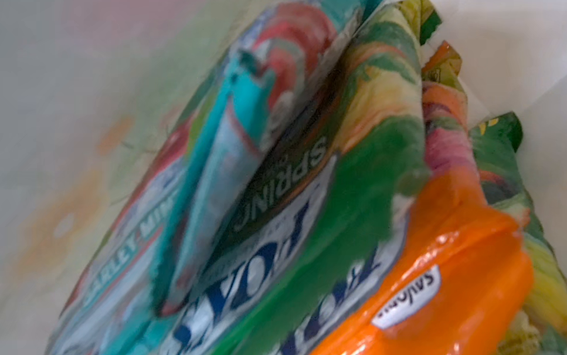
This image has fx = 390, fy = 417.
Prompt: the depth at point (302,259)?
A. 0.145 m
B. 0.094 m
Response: B

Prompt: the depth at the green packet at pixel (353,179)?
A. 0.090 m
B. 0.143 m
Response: A

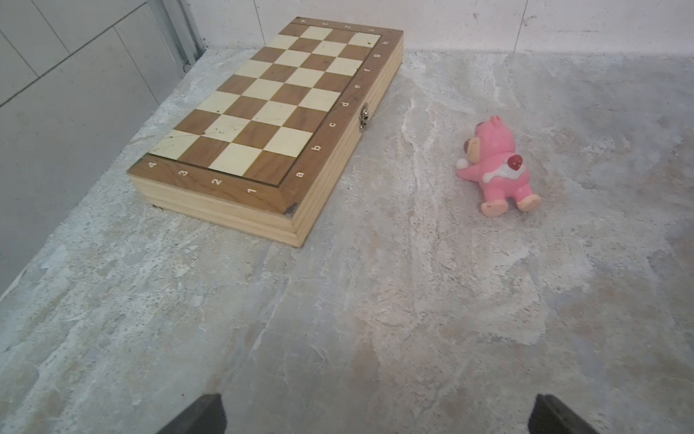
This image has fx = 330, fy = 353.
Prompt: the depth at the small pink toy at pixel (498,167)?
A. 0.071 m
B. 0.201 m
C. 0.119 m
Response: B

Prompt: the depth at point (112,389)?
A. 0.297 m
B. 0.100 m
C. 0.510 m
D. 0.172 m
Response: D

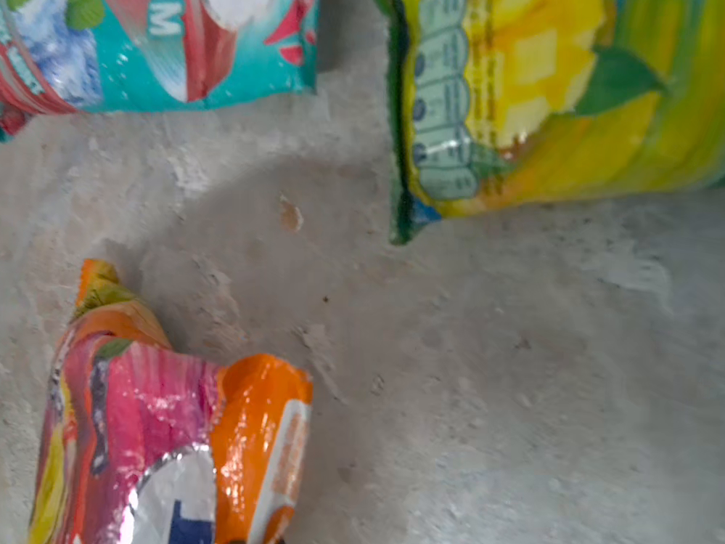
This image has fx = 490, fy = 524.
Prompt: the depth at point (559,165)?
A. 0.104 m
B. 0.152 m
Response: A

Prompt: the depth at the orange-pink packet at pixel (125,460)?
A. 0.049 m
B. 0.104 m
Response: B

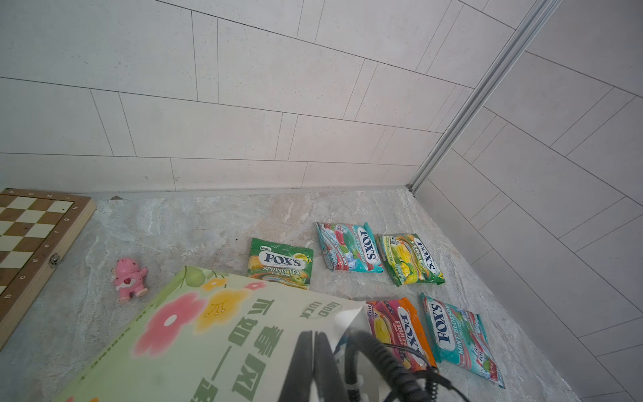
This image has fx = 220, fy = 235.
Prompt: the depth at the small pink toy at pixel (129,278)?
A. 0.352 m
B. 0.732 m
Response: A

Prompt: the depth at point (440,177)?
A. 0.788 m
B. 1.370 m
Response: A

